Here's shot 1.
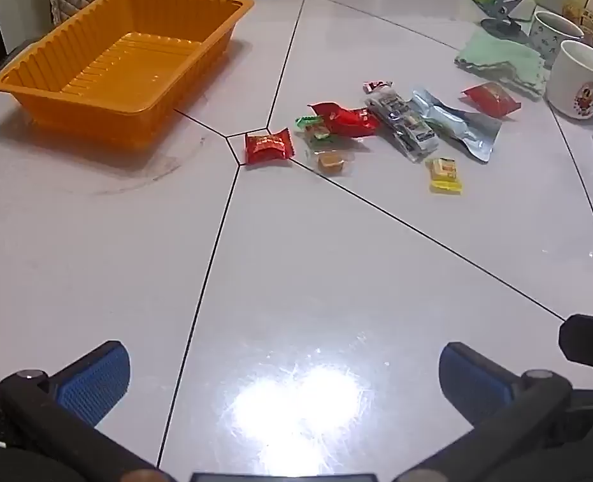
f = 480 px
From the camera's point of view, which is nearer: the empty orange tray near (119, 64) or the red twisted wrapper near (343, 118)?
The red twisted wrapper
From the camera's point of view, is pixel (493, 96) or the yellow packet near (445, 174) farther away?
Pixel (493, 96)
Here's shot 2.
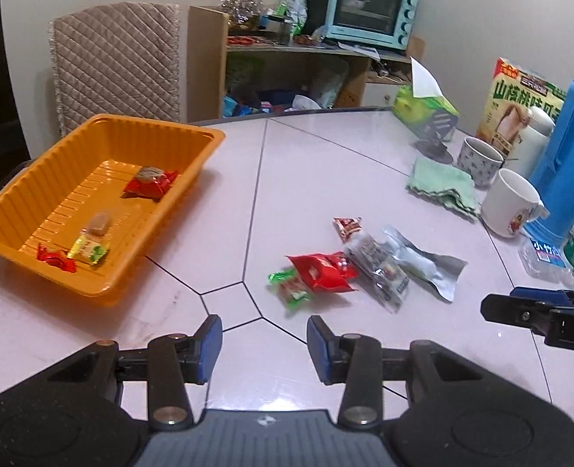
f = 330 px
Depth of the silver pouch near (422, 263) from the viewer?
About 13.4 inches
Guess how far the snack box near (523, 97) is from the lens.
About 20.1 inches
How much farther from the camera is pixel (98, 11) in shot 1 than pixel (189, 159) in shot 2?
4.9 inches
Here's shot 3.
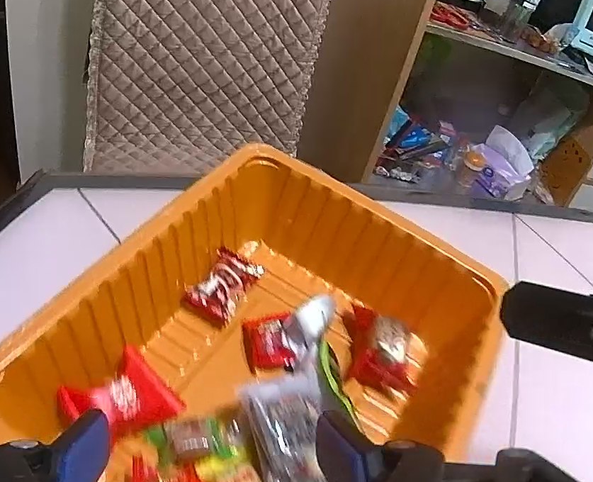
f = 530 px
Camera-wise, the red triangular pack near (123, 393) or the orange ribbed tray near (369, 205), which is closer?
The red triangular pack
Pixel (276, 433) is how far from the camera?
About 9.9 inches
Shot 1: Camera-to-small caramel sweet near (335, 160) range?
About 17.4 inches
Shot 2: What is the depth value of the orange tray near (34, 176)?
About 11.8 inches
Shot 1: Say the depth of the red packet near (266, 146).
About 17.4 inches
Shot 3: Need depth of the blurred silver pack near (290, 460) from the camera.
About 9.7 inches
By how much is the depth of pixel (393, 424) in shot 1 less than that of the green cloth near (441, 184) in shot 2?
6.5 inches
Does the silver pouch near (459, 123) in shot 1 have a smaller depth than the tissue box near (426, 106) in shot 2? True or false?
True
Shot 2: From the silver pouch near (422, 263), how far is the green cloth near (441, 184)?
About 7.6 inches
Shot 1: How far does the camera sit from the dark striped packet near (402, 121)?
About 18.4 inches
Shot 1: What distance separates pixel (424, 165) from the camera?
About 18.4 inches
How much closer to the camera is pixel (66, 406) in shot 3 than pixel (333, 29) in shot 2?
31.0 inches
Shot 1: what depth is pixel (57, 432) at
About 2.7 inches
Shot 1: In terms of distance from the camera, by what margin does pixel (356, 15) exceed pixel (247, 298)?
About 12.7 inches
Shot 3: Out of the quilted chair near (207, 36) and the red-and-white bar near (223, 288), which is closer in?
The red-and-white bar
